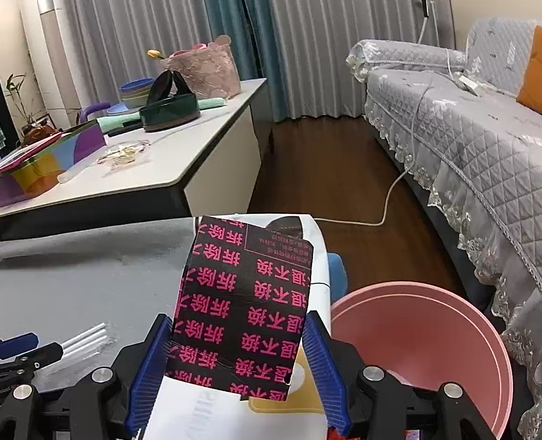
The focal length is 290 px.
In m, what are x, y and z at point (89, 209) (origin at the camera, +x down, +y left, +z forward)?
(-0.021, 0.260, 0.355)

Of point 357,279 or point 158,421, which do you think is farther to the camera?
point 357,279

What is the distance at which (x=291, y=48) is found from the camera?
5.860 feet

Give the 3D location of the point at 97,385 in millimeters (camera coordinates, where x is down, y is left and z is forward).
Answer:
(45, 47, 59)

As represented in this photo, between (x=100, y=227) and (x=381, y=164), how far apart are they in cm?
121.8

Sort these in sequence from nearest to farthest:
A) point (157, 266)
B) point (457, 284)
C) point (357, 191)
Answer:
1. point (157, 266)
2. point (457, 284)
3. point (357, 191)

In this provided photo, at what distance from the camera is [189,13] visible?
1.634 meters

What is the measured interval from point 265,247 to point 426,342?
13.28 inches

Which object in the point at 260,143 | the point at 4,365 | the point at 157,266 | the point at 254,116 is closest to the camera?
the point at 4,365

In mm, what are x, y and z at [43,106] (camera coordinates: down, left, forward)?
(-930, 1658, 1531)

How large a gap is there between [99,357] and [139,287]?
0.341 feet

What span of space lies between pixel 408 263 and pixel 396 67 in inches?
45.50

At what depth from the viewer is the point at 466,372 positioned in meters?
0.264

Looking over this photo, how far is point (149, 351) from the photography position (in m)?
0.082

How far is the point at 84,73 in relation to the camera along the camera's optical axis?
1.736 meters

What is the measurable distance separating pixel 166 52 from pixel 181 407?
2.288m

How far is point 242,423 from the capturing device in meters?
0.170

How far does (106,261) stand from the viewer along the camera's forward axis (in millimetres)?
360

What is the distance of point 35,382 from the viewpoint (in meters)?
0.196

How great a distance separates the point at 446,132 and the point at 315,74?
1.549m

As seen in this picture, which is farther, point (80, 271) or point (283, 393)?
point (80, 271)

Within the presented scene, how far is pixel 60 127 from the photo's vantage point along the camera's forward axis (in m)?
1.573

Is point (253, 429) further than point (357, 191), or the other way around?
point (357, 191)
